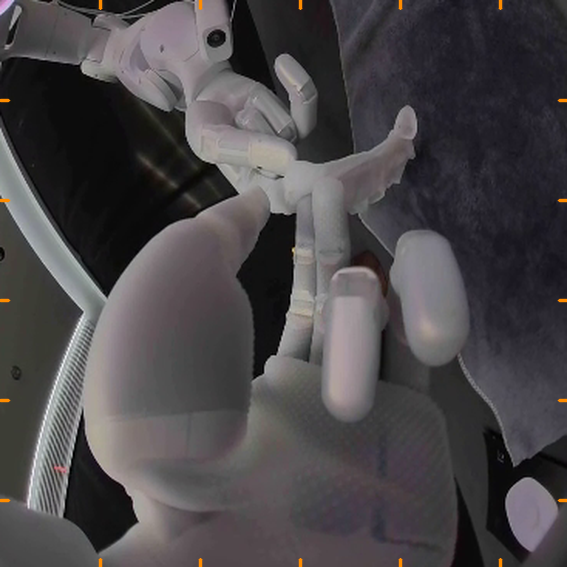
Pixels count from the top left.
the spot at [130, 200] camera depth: 91 centimeters.
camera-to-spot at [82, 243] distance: 97 centimeters.
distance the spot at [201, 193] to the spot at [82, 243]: 91 centimeters.
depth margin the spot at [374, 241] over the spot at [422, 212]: 13 centimeters.
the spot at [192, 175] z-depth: 94 centimeters.
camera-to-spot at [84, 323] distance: 98 centimeters.
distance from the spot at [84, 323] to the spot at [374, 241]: 162 centimeters.
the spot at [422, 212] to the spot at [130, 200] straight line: 125 centimeters.
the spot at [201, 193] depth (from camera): 101 centimeters.
